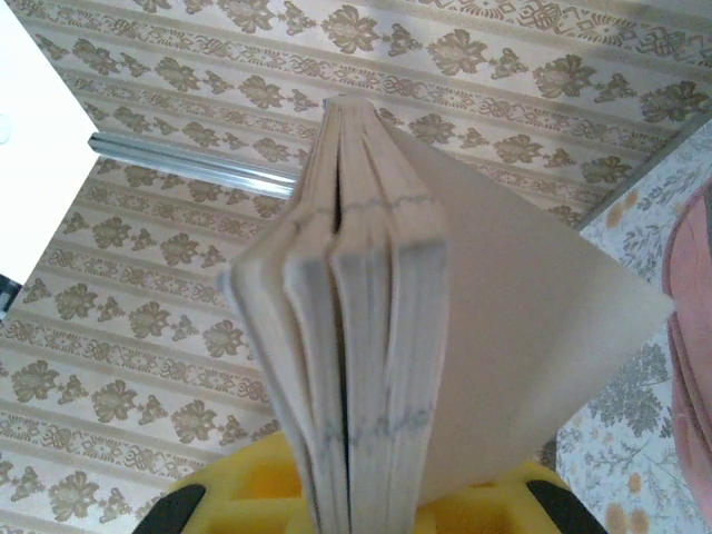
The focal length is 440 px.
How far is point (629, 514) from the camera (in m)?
0.469
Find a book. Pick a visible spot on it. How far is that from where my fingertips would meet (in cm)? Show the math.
Where the fingertips would meet: pixel (364, 432), depth ~ 9.3 cm
Book: pixel (431, 323), depth ~ 5.4 cm
Ahead = object depth - fingertip depth = 5.4 - 9.3 = -3.9 cm
Right of the fingertips ~ 0.8 cm
Down from the fingertips ~ -2.9 cm
Distance = sqrt(ahead**2 + right**2 + down**2) = sqrt((-3.9)**2 + 0.8**2 + (-2.9)**2) = 4.9 cm
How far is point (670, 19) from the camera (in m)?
0.443
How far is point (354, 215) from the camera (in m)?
0.056
